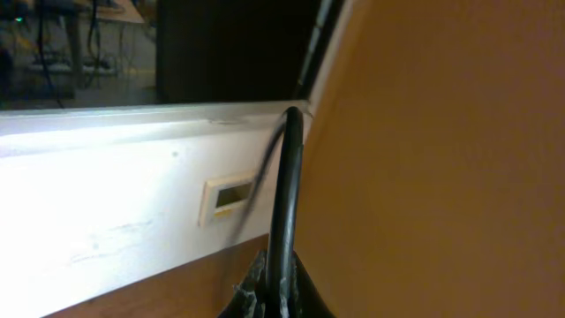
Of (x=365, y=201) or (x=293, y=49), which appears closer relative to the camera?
(x=293, y=49)

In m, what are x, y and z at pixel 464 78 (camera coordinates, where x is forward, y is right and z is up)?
(0.397, 0.258, 0.111)

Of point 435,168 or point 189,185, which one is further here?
point 189,185

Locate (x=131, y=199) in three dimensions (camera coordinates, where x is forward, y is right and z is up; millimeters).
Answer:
(460, -240, -66)

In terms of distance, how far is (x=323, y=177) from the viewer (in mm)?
625

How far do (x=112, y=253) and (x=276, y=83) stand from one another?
1.396 feet

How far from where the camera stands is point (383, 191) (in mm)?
517

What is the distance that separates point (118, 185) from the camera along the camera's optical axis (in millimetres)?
430

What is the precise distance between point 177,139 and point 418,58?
0.390 m

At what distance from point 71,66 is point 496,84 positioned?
0.599 metres

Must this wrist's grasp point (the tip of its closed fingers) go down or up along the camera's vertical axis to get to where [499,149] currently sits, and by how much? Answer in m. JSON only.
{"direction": "up", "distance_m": 0.046}

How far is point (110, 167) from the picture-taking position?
40.3cm

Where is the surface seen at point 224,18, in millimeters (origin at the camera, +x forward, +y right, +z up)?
(439, -85, 214)

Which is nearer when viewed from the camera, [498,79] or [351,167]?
[498,79]

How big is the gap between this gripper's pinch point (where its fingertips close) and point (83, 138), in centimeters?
36.2

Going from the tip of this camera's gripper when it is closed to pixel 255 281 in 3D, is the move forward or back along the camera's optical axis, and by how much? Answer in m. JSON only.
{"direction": "back", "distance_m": 0.025}

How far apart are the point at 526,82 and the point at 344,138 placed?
11.22 inches

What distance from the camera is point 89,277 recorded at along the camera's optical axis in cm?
51.9

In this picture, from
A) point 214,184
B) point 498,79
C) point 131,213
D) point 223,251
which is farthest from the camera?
point 223,251

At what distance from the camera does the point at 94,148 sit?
1.225 ft

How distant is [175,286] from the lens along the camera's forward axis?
62.9 centimetres

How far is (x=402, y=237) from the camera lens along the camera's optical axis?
501 mm

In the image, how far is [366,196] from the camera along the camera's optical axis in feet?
1.793

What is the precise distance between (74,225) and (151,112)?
0.216 m

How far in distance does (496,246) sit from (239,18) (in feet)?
1.635

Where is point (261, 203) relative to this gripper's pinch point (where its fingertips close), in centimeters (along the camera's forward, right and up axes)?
(60.9, -4.4, -7.7)

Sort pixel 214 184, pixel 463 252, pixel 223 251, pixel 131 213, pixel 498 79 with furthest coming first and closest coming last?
1. pixel 223 251
2. pixel 214 184
3. pixel 131 213
4. pixel 463 252
5. pixel 498 79
